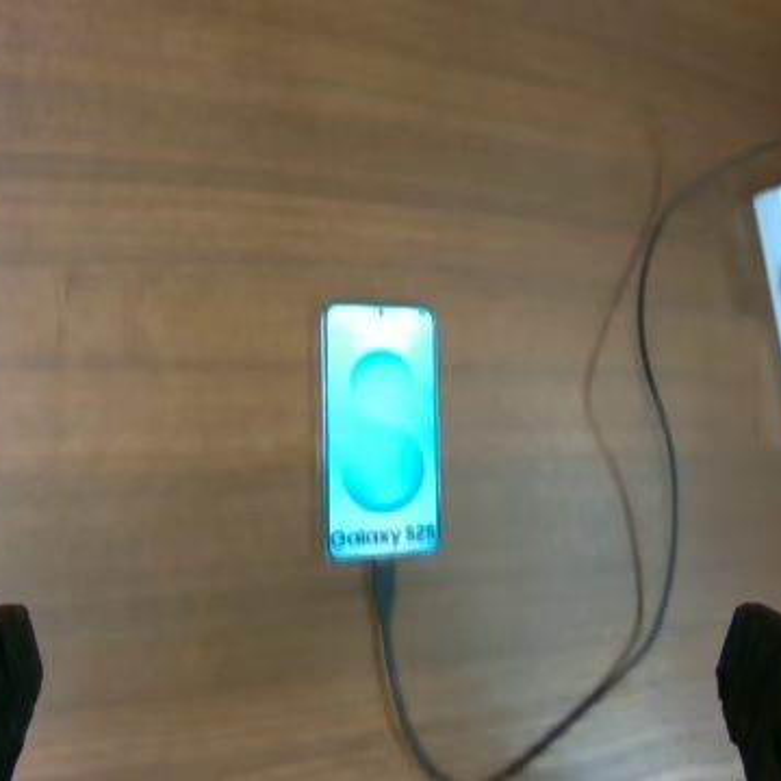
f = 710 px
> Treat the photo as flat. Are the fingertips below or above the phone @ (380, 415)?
Below.
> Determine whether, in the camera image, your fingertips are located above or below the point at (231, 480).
Below.
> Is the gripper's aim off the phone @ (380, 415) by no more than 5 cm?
No.
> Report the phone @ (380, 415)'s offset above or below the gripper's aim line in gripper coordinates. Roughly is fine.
Down 12 cm.
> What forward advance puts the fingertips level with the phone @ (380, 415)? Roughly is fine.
29 cm.
